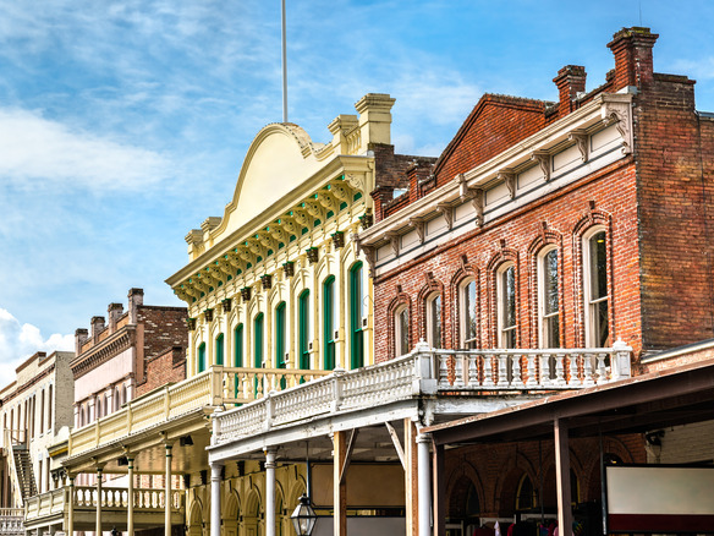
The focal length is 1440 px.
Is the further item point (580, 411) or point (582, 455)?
point (582, 455)

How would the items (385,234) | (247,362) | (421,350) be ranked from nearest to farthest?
(421,350)
(385,234)
(247,362)

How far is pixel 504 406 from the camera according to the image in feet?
67.5

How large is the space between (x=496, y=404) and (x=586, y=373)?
1.47m

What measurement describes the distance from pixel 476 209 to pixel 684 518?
10190mm

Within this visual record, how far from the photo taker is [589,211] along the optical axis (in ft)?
75.6

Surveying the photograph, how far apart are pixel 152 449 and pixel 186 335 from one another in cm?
1782

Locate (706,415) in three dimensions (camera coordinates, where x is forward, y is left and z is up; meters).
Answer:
(19.10, -4.60, -1.94)

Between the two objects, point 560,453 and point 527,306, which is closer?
point 560,453

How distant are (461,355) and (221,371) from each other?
10879mm

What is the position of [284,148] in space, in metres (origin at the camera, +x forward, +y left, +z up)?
(36.99, 1.87, 3.07)

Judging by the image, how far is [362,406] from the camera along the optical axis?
22.2m

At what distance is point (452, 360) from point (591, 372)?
6.62ft

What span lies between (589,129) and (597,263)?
7.10ft

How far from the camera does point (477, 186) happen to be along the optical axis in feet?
86.5

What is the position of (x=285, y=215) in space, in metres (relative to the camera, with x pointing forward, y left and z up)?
(35.62, 1.77, 1.29)

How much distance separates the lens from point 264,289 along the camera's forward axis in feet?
125

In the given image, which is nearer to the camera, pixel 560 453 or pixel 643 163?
pixel 560 453

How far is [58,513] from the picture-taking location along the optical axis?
43.2 meters

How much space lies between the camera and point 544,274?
2483 cm

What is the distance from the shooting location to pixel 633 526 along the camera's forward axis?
16998 mm

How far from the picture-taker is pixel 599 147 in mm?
22734

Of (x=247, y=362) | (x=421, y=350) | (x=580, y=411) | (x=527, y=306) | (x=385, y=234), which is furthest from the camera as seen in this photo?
(x=247, y=362)
